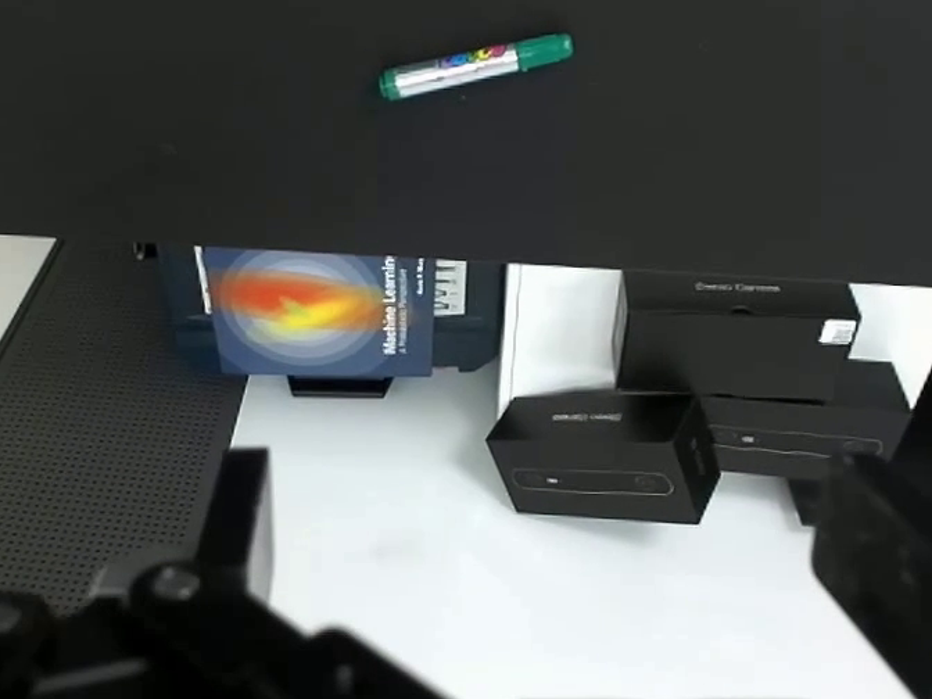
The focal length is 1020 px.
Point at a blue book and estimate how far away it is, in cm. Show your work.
Pixel: (315, 314)
Edge pixels: (211, 309), (431, 320)
Size in pixels = sqrt((431 - 211)^2 + (320 - 309)^2) = 220 px
Physical size: about 23.4 cm
Distance = focal length * physical size / size in pixels = 1020 * 23.4 / 220 = 108.5 cm
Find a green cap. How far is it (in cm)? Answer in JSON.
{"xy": [547, 49], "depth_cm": 61.9}
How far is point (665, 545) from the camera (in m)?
1.07
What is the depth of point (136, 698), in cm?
11.4
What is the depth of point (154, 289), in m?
1.33
